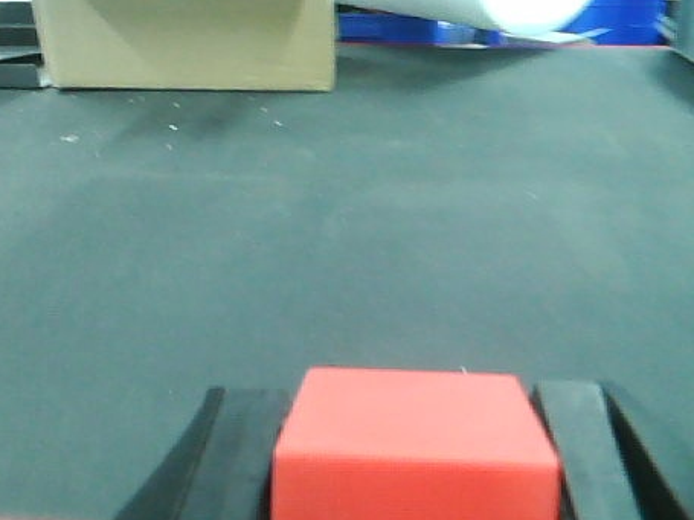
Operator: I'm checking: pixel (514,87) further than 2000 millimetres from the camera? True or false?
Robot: False.
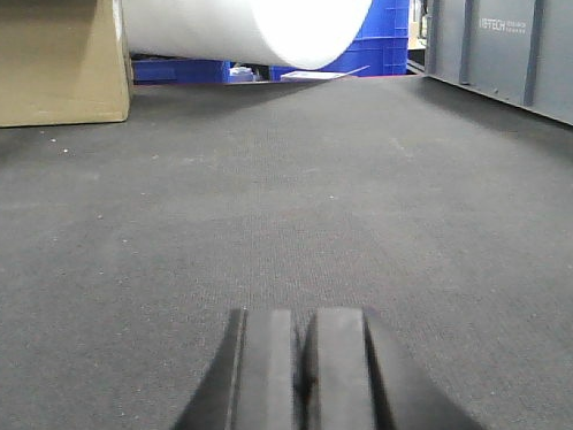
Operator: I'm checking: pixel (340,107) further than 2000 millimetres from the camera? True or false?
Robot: False.
